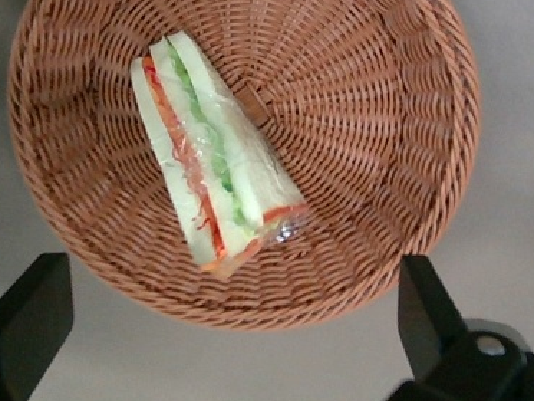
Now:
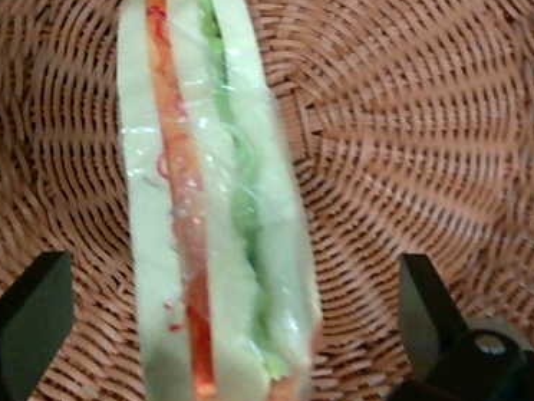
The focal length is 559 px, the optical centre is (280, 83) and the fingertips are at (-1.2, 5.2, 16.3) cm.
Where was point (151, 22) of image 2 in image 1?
[148, 76]
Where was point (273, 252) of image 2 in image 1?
[236, 179]
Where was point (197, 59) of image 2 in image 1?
[177, 91]
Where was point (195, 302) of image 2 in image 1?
[208, 215]
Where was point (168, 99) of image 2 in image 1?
[169, 118]
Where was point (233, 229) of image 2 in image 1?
[214, 175]
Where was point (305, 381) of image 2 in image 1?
[269, 235]
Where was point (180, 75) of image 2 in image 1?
[171, 103]
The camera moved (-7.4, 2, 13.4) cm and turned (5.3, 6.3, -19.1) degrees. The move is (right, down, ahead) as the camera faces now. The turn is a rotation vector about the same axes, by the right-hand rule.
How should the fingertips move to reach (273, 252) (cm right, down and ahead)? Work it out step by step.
Match in image 1: (236, 179)
Lens distortion: small
Without the rotation = (236, 179) rotated by (-5.3, -6.3, 19.1) degrees = (134, 204)
Shift in x = 134 - 273 = -139 px
Pixels from centre = 134 - 280 = -146 px
Depth = (focal length * move right - pixels from centre * move ahead) / shift = (559 * (-7.4) - (-146) * 13.4) / (-139) = (-4136.6 - (-1956.4)) / (-139) = -2180.2 / (-139) = 15.7 cm
Right of the camera = (x - centre x) * depth / focal length = (273 - 280) * 15.7 / 559 = -0.2 cm
Down from the camera = (y - centre y) * depth / focal length = (252 - 83) * 15.7 / 559 = 4.7 cm
From the fingertips = (right, down, depth) - fingertips = (-0.2, 4.7, 15.7) - (-1.2, 5.2, 16.3) = (1.0, -0.5, -0.6) cm
Between the fingers? yes
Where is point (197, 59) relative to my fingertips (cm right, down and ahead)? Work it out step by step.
Match in image 1: (177, 91)
Lens distortion: small
Without the rotation = (177, 91) rotated by (-5.3, -6.3, 19.1) degrees = (107, 97)
Shift in x = 107 - 197 = -90 px
Pixels from centre = 107 - 280 = -173 px
Depth = (focal length * move right - pixels from centre * move ahead) / shift = (559 * (-7.4) - (-173) * 13.4) / (-90) = (-4136.6 - (-2318.2)) / (-90) = -1818.4 / (-90) = 20.2 cm
Right of the camera = (x - centre x) * depth / focal length = (197 - 280) * 20.2 / 559 = -3.0 cm
Down from the camera = (y - centre y) * depth / focal length = (59 - 83) * 20.2 / 559 = -0.9 cm
From the fingertips = (right, down, depth) - fingertips = (-3.0, -0.9, 20.2) - (-1.2, 5.2, 16.3) = (-1.8, -6.1, 3.9) cm
Between the fingers? no
